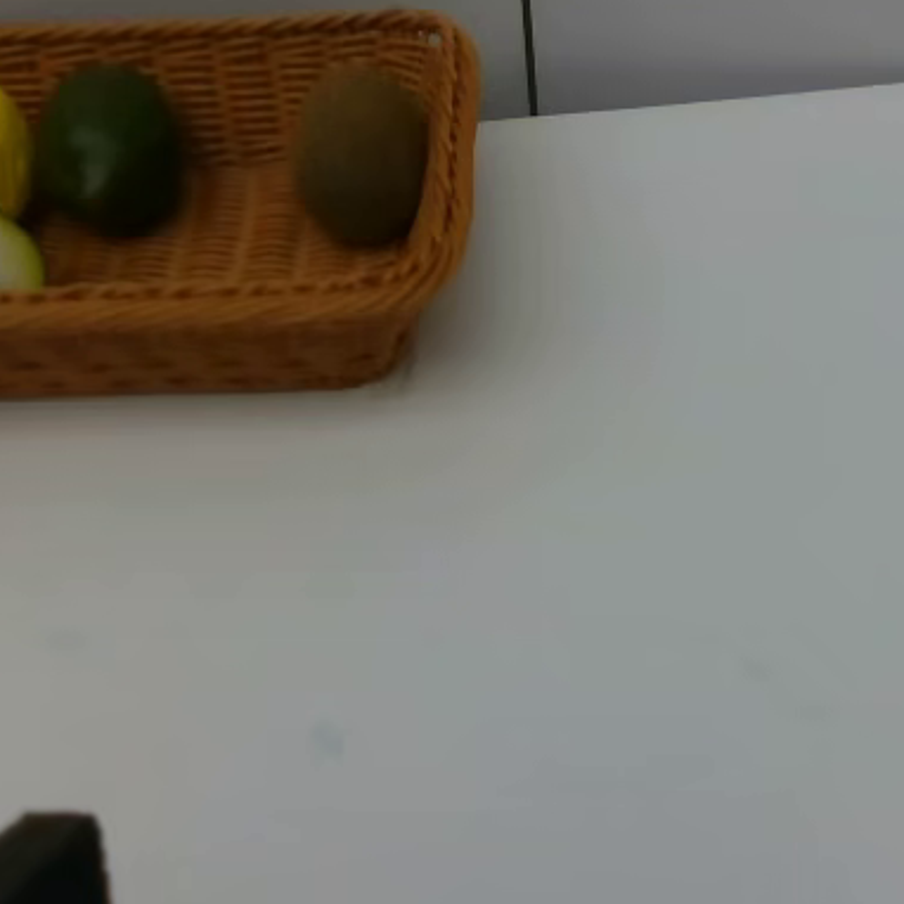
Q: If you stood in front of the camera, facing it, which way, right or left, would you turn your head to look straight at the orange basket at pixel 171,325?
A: Right
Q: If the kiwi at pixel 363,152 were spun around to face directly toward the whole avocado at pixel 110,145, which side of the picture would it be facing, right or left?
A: Left
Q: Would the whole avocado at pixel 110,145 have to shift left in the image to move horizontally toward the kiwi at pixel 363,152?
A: No
